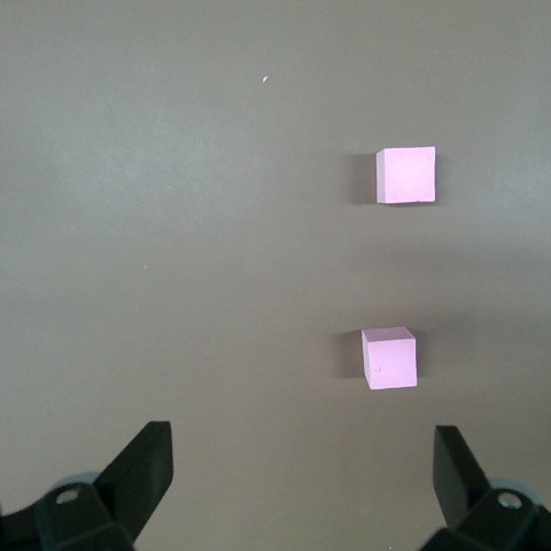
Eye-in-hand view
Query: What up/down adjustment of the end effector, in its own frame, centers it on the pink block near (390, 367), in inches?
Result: In the end effector's frame, the vertical correction needed to align with the pink block near (390, 367) is 3.2 in down.
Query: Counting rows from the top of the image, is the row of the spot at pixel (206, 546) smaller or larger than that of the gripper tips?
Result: The row number is larger for the spot at pixel (206, 546).
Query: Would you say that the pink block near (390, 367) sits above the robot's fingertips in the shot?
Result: Yes.
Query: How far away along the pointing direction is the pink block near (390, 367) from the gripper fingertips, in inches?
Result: In the gripper's forward direction, the gap from the tips to the pink block near (390, 367) measures 15.2 in.
